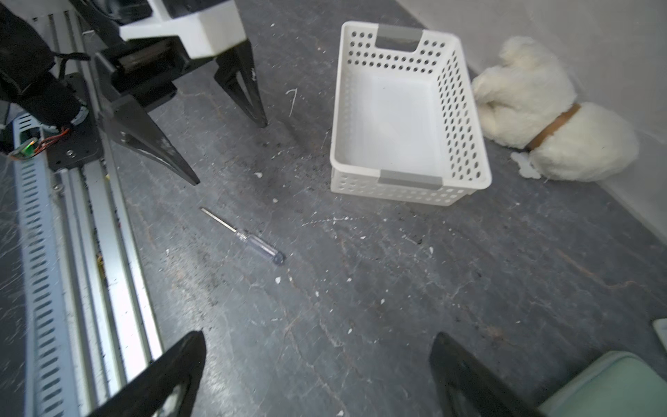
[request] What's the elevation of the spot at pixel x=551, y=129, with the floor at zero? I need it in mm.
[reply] 73 mm.
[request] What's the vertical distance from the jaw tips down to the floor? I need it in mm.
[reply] 220 mm.
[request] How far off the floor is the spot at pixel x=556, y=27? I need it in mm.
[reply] 111 mm.
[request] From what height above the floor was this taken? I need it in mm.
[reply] 328 mm.
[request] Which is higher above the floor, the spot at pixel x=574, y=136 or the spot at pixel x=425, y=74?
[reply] The spot at pixel x=574, y=136.
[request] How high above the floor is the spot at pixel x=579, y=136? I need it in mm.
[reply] 86 mm.
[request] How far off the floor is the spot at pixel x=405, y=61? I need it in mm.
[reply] 43 mm.
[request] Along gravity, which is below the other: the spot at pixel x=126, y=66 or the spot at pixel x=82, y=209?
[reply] The spot at pixel x=82, y=209.
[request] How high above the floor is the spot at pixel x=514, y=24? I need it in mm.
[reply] 84 mm.
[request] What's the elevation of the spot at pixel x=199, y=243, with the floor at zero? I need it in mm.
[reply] 0 mm.
